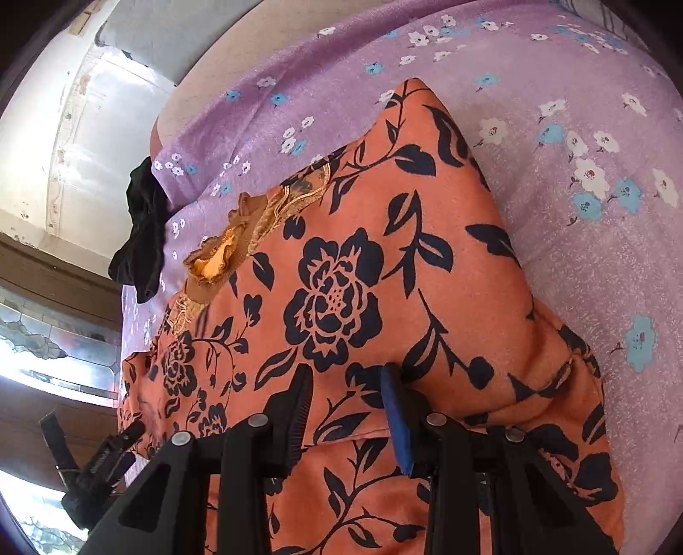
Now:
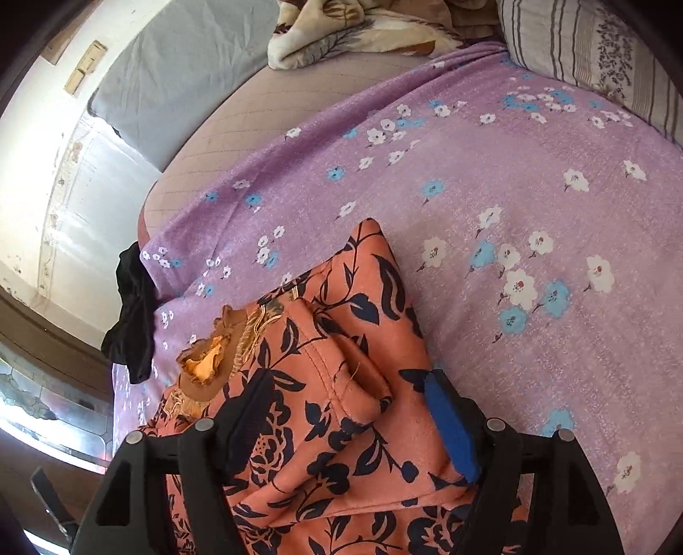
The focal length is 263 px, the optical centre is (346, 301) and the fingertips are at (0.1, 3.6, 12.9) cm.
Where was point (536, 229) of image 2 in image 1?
[601, 129]
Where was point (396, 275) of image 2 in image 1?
[454, 126]
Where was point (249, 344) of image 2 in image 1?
[268, 228]
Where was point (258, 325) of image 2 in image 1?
[280, 207]
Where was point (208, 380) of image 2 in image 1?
[217, 276]
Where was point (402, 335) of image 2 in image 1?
[468, 184]
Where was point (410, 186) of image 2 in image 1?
[460, 77]
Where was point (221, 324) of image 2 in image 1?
[237, 215]
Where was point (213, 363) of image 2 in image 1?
[223, 255]
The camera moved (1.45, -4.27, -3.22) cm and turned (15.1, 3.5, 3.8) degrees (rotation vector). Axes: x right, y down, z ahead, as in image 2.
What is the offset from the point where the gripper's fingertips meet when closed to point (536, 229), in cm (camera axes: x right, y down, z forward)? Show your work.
Match in image 1: (601, 129)
Lens distortion: too large to triangulate
Depth by eye ≈ 14.0 cm
Right of the camera ≈ 13.0 cm
Down from the camera ≈ -4.9 cm
Offset = (right, down, depth) − fingertips = (13.0, -4.9, 14.0) − (0.1, 3.6, 12.9) = (12.9, -8.5, 1.1) cm
If I closed now, would that point be between the fingertips? no
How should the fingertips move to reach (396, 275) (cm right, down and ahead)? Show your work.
Match in image 1: (454, 126)
Lens distortion: too large to triangulate
Depth by eye ≈ 15.4 cm
Right of the camera = (x − centre x) × depth ÷ focal length = (396 − 346) × 15.4 ÷ 263 = 2.9 cm
Down from the camera = (y − centre y) × depth ÷ focal length = (275 − 301) × 15.4 ÷ 263 = -1.5 cm
Offset = (right, down, depth) − fingertips = (2.9, -1.5, 15.4) − (0.1, 3.6, 12.9) = (2.8, -5.1, 2.5) cm
If I closed now, would that point be between the fingertips? no
